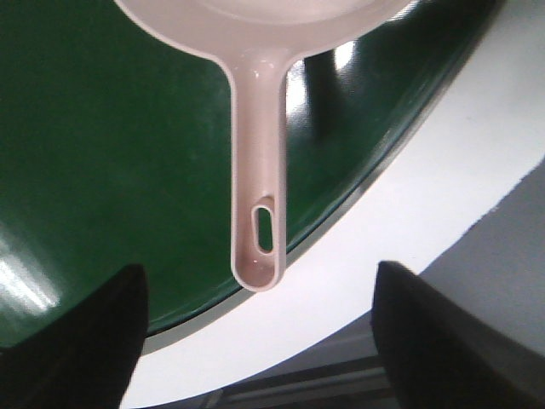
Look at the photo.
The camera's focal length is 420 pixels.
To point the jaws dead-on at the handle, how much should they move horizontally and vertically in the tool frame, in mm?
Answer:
left 0, up 42
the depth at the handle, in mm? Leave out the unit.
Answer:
231
